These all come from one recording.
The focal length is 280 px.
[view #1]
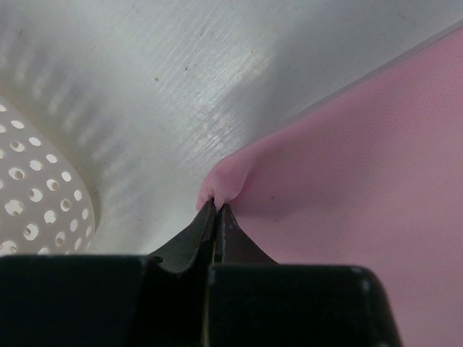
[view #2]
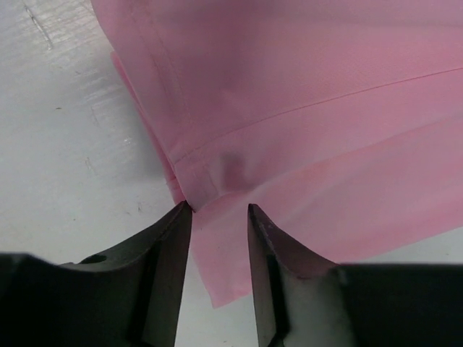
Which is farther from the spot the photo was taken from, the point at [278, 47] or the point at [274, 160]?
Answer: The point at [274, 160] is the farther one.
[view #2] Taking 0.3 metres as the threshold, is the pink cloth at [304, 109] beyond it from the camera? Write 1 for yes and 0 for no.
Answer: 0
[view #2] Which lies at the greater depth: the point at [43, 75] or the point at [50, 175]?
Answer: The farther one is the point at [50, 175].
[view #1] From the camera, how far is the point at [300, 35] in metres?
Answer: About 0.117 metres.
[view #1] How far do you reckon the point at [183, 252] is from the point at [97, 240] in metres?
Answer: ~0.127 metres
